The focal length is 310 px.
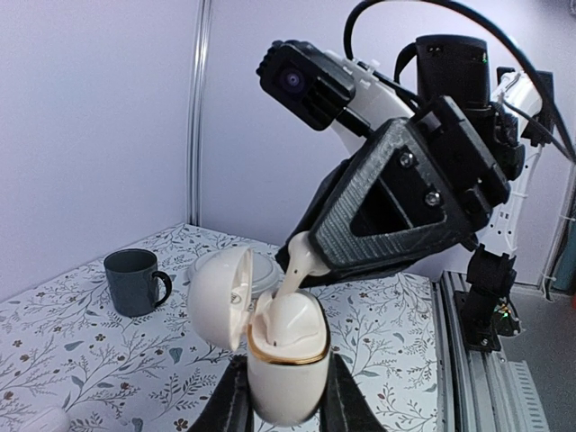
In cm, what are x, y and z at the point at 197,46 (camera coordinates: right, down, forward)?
(-25.7, -48.3, 78.3)

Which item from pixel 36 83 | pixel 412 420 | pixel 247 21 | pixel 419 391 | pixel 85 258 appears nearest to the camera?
pixel 412 420

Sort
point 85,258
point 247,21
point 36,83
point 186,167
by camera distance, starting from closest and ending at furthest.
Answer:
point 36,83
point 85,258
point 247,21
point 186,167

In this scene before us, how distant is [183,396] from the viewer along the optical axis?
1.014 feet

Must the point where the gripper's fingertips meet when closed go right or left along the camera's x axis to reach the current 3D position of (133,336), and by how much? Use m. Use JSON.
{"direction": "left", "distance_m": 0.229}

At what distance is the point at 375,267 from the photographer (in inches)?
4.40

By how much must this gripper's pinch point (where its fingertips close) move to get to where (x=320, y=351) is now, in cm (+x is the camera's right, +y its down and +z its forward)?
(0.8, -1.8, -2.4)

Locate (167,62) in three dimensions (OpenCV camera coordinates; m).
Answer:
(-0.312, -0.395, 0.708)

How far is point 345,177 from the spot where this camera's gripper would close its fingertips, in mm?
74

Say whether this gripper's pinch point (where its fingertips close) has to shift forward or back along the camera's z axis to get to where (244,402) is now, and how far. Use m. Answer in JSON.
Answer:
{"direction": "back", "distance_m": 0.025}

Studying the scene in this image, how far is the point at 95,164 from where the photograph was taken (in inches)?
22.72

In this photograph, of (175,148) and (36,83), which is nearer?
(36,83)

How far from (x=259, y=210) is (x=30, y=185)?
0.581 metres

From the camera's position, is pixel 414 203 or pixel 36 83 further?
pixel 36 83

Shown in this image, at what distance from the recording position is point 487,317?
45.2 cm

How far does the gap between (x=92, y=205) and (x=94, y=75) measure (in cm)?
28.4

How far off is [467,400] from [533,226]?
50.6 cm

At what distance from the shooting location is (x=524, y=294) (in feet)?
1.871

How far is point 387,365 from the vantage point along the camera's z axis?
38.6cm

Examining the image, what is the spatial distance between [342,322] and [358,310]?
0.176 ft

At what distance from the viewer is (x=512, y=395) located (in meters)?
0.297

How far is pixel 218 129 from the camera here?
0.843 meters

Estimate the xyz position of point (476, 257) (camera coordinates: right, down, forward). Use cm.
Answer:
(32.6, 7.9, 45.2)

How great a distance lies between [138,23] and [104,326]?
2.144 feet

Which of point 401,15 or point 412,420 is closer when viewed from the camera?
point 412,420

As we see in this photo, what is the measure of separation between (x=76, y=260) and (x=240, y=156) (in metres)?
0.505

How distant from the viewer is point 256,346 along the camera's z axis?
7.1 cm
